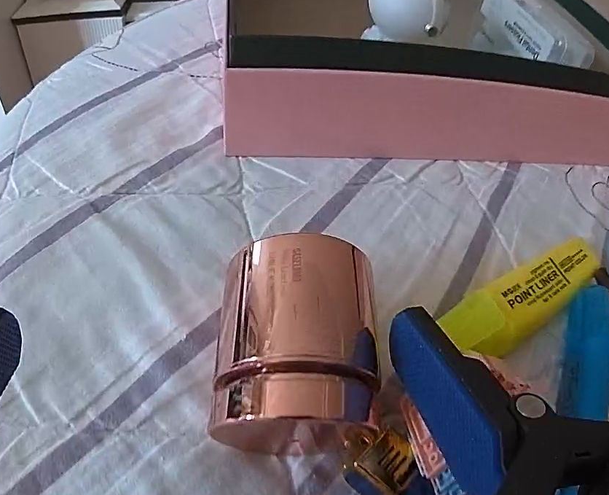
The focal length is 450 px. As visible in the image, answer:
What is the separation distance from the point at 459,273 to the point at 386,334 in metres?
0.04

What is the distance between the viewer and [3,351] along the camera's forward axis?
0.09m

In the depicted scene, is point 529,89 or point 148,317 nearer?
point 148,317

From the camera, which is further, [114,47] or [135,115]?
[114,47]

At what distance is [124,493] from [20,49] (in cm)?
116.8

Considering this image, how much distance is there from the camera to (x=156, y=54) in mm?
238

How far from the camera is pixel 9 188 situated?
0.534 ft

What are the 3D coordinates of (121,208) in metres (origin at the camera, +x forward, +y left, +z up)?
(0.166, 0.072, 0.015)

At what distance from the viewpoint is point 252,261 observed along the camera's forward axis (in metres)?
0.12

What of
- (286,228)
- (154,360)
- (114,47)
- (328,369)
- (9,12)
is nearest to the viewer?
(328,369)

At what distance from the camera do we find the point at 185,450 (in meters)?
0.12

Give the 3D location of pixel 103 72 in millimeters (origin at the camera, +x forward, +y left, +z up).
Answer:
(221, 112, 99)

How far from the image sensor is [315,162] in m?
0.20

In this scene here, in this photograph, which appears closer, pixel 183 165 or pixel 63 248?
pixel 63 248

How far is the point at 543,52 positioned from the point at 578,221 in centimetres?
9.1

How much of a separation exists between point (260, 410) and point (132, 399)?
0.162 ft

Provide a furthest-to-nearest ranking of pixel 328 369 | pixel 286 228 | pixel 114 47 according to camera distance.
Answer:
pixel 114 47 > pixel 286 228 > pixel 328 369

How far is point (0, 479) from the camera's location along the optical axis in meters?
0.10

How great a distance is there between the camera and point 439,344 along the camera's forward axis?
0.326 ft

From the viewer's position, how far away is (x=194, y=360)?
135 millimetres

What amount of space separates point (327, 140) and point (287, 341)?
11.3 cm

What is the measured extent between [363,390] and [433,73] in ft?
0.43

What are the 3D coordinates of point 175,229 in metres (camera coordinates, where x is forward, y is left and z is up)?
(0.164, 0.048, 0.007)
